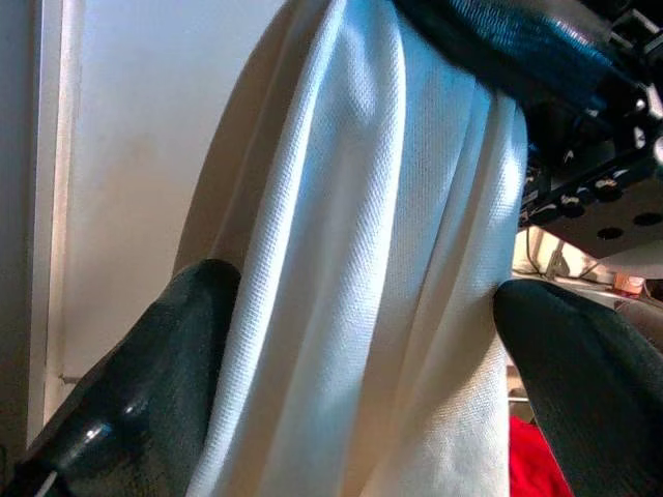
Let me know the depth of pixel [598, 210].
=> About 10.6 centimetres from the camera.
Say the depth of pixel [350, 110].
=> The camera is 8.5 centimetres from pixel [350, 110].
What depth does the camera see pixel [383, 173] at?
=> That's 8.3 centimetres.
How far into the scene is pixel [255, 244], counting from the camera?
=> 8.0 centimetres.
